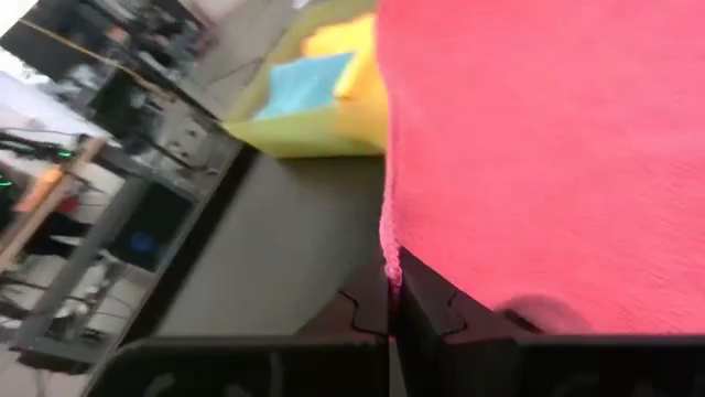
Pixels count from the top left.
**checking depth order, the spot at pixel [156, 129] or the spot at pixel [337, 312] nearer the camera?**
the spot at pixel [337, 312]

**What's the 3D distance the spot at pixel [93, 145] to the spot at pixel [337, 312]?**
294 cm

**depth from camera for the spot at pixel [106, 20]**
275 cm

